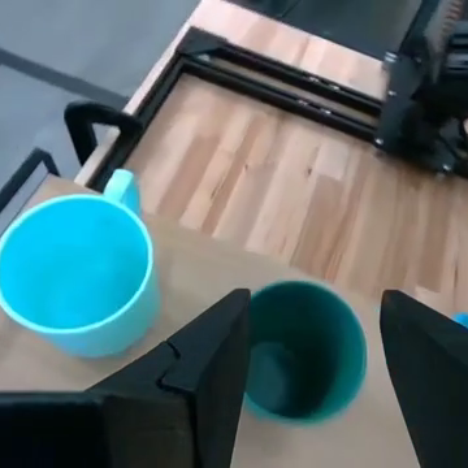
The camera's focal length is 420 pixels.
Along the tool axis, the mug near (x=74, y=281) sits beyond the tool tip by 0.189m.
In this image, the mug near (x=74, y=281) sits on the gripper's left.
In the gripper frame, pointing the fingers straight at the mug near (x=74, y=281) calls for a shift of 0.170m to the left and 0.084m down.
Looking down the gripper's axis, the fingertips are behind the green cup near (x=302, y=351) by 0.176m.
